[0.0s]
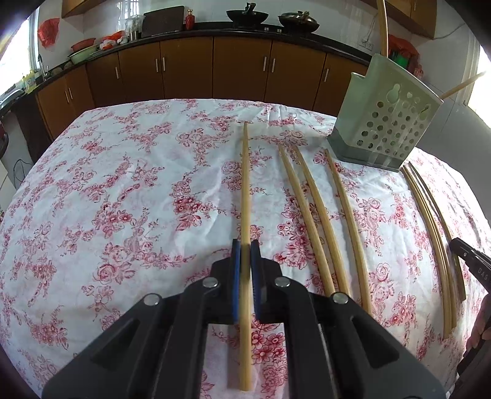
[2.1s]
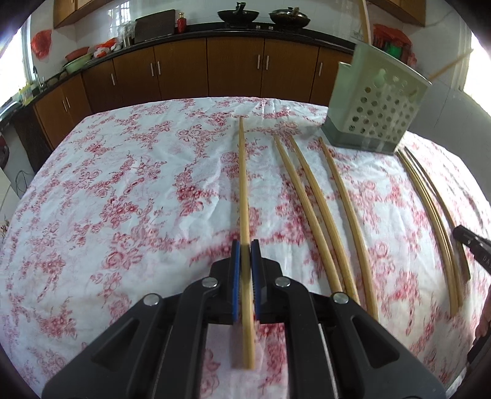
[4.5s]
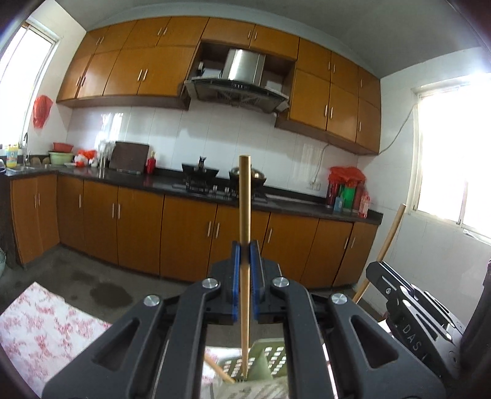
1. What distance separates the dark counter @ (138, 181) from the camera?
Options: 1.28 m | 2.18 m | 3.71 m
1.28 m
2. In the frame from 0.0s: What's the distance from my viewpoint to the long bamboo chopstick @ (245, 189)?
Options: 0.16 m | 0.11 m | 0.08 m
0.16 m
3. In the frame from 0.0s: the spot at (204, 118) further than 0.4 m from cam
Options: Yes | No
No
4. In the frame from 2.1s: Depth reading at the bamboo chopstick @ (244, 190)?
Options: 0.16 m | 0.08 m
0.16 m
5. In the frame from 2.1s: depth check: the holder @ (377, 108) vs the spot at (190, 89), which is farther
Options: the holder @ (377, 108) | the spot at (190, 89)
the spot at (190, 89)
